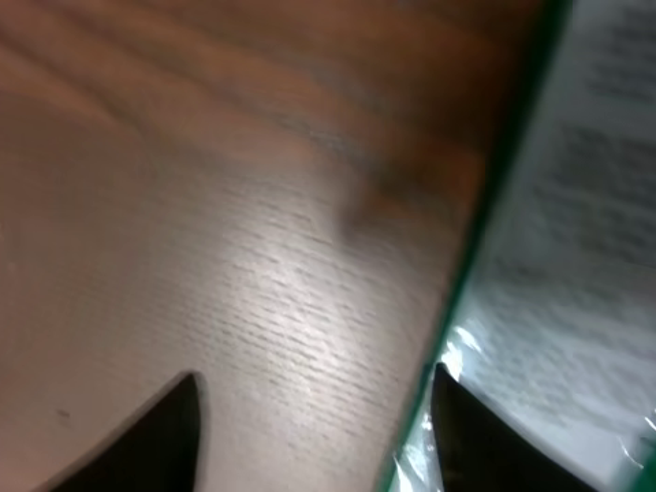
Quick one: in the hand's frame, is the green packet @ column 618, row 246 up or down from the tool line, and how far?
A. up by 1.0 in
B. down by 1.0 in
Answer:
A
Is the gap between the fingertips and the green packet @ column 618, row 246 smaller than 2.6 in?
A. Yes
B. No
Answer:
B
